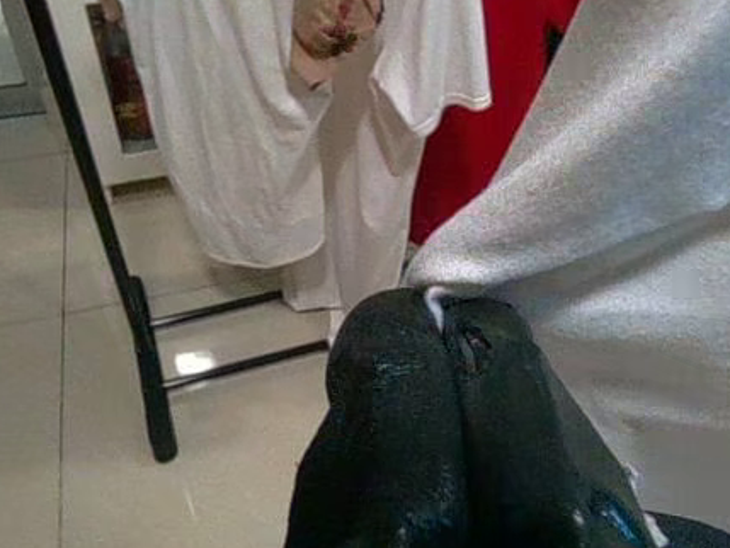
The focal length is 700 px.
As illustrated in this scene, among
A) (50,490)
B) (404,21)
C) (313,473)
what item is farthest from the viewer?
(50,490)

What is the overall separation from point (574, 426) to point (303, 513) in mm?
26

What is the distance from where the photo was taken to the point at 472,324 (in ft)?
0.257

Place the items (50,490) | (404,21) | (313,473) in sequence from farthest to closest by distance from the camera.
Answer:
(50,490) → (404,21) → (313,473)

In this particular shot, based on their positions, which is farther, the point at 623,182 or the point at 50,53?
the point at 50,53

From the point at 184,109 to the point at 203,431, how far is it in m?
0.467

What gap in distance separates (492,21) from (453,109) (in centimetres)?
12.8

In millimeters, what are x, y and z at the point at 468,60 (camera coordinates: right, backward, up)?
(113, -745, 231)

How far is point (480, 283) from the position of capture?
0.083m

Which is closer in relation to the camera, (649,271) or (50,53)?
(649,271)

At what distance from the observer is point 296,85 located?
0.774 meters

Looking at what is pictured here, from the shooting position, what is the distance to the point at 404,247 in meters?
0.985

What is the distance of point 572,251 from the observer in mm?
82

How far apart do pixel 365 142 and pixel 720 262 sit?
803 mm

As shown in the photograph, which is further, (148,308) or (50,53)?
(148,308)

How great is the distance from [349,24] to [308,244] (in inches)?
14.41

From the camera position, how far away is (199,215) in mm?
988

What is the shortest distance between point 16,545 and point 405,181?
0.694 m

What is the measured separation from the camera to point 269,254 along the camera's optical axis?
3.272 ft

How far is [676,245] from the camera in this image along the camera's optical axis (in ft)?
0.285

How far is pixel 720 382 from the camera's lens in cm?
9.6

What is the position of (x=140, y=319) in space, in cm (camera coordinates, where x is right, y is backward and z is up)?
(-33.2, -102.9, -6.7)

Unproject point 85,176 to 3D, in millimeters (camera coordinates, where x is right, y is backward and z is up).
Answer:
(-341, -850, 119)
